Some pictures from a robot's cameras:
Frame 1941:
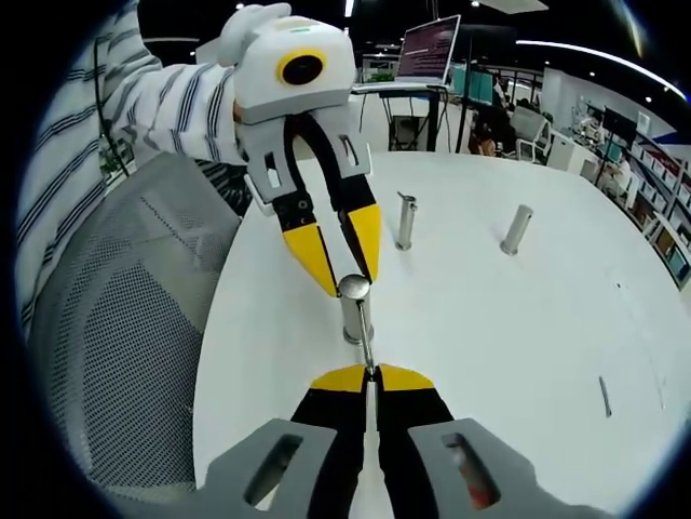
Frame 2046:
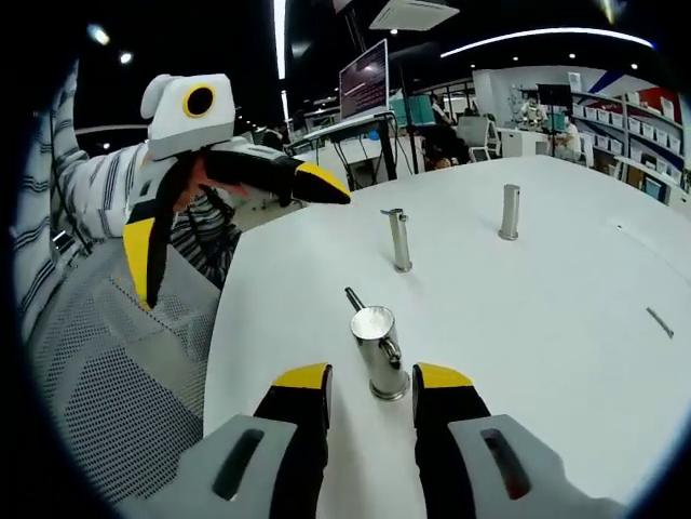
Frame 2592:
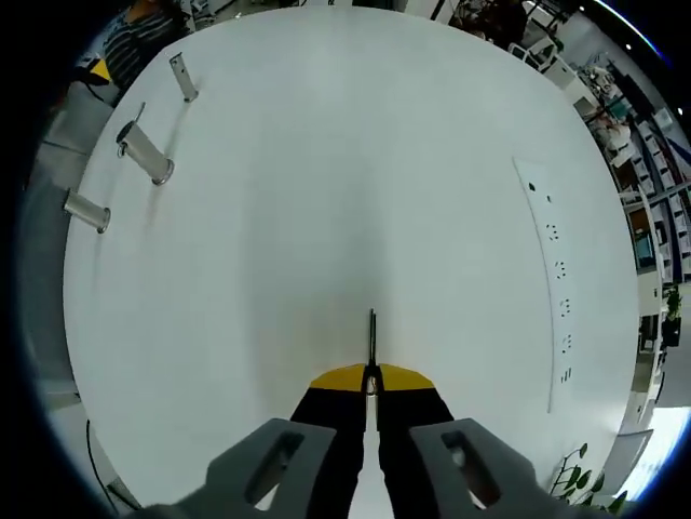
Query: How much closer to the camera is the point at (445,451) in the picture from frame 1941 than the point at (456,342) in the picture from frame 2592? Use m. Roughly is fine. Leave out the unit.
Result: 0.10
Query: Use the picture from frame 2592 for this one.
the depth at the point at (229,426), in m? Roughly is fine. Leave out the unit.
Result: 0.11
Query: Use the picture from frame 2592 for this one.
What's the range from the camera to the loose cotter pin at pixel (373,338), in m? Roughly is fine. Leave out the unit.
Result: 0.13
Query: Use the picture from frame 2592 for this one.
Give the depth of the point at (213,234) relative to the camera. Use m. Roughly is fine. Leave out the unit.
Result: 0.13
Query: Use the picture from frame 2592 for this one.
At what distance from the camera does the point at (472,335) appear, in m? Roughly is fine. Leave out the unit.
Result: 0.14
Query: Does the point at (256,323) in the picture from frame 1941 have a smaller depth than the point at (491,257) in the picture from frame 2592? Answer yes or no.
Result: No.
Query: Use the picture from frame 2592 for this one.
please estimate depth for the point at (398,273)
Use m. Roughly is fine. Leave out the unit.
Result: 0.14
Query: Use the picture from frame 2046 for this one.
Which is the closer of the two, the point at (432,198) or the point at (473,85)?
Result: point at (432,198)
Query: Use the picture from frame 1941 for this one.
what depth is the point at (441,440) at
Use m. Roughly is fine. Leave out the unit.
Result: 0.05
